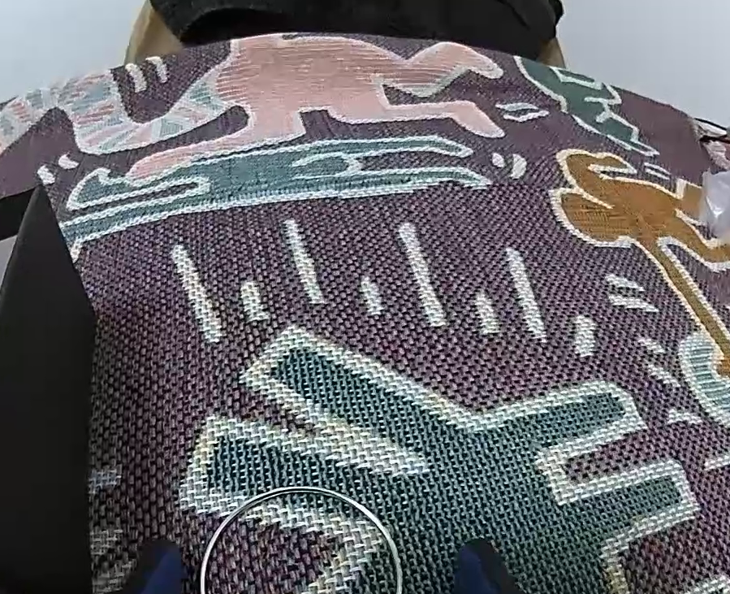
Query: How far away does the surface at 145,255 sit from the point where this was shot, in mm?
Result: 197 mm
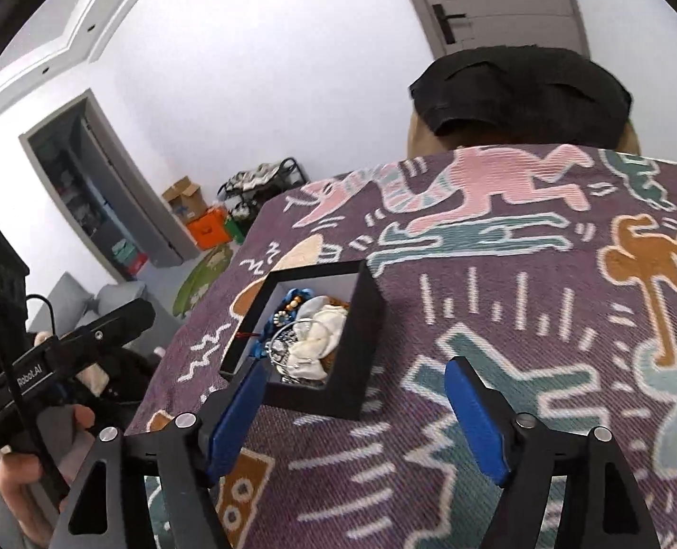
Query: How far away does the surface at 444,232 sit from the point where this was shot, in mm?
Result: 312 mm
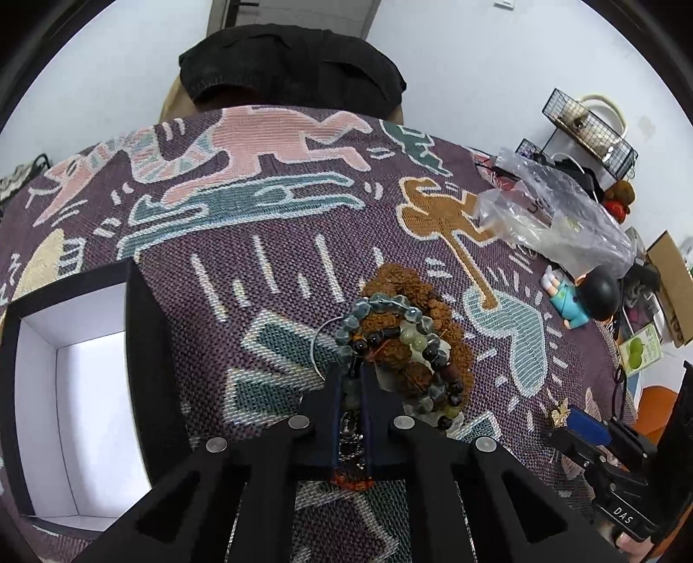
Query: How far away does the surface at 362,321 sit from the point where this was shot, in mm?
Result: 135 mm
